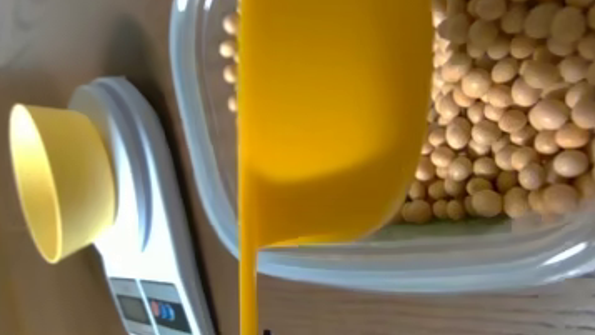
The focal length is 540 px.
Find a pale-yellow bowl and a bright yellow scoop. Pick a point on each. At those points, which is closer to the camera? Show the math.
Pale-yellow bowl: at (62, 164), depth ≈ 35.7 cm
Bright yellow scoop: at (335, 37), depth ≈ 9.2 cm
Comparison: 9.2 < 35.7
Closer to the camera: bright yellow scoop
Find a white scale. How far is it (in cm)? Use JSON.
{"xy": [147, 247], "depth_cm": 40.1}
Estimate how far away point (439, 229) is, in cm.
14.5
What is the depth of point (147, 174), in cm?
37.2
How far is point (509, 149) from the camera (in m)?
0.130
